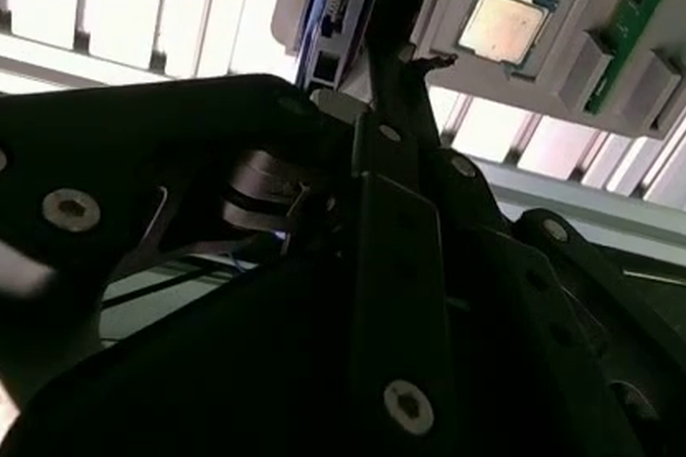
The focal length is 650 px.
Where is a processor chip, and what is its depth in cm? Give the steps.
Location: (505, 25)
Endpoints: (472, 12), (534, 42)
Apparent span = sqrt((534 - 472)^2 + (42 - 12)^2) = 69 px
True span ≈ 3.3 cm
Depth = focal length * true span / apparent span = 650 * 3.3 / 69 = 31.1 cm
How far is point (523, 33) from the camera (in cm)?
30.2
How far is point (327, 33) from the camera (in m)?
0.160
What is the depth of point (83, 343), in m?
0.073
